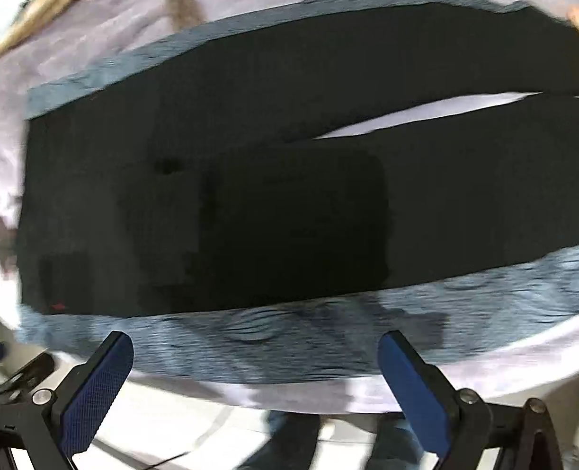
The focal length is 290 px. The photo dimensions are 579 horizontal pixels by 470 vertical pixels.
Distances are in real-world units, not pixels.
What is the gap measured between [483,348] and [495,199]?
79mm

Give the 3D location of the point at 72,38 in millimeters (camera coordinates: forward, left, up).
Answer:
(256, 296, 294)

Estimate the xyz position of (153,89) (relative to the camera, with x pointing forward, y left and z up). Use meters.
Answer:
(0.238, 0.129, 0.147)

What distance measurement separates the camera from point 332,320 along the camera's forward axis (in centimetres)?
14.1

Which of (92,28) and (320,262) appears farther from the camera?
(92,28)

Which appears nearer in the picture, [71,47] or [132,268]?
[132,268]

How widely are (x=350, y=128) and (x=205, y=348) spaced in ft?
0.536

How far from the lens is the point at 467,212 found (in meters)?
0.128

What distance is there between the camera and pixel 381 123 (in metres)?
0.173

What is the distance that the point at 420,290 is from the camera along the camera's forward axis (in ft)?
0.432

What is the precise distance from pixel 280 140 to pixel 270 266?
8.9 cm

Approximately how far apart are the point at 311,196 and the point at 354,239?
0.104ft

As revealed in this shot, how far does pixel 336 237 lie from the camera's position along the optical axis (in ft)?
0.472

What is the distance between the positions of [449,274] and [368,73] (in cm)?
14.5

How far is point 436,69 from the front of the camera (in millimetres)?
166

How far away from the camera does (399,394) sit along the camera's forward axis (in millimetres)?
92

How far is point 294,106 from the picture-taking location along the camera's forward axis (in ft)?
0.628

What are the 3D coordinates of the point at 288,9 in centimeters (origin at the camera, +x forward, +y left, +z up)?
(22.3, -0.6, 22.2)

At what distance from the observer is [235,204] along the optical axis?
0.161 metres

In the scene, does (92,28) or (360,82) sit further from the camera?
(92,28)

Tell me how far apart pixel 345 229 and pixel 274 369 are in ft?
0.278

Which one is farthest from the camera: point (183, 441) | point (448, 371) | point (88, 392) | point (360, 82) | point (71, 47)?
point (183, 441)

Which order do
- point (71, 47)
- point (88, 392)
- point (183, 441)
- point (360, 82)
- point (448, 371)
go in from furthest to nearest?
point (183, 441) → point (71, 47) → point (360, 82) → point (448, 371) → point (88, 392)
